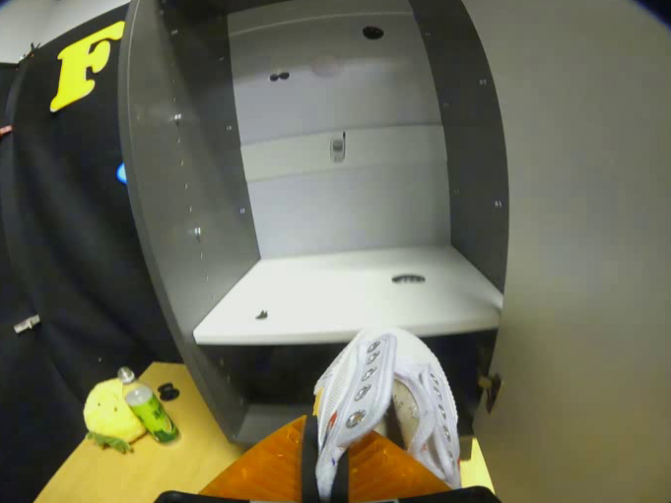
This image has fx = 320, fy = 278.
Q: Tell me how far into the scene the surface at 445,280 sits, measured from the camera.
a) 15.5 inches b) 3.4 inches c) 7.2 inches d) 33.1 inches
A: a
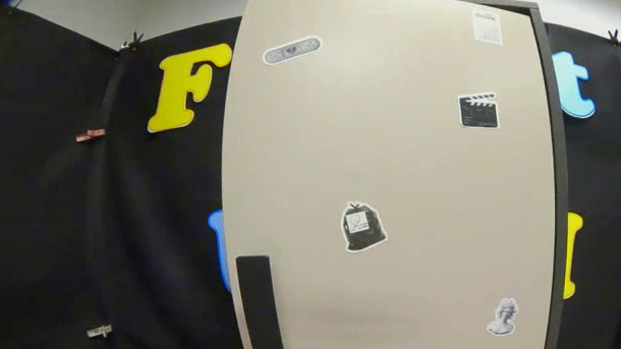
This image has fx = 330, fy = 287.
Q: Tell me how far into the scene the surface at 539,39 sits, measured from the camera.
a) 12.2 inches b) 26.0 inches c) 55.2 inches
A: a
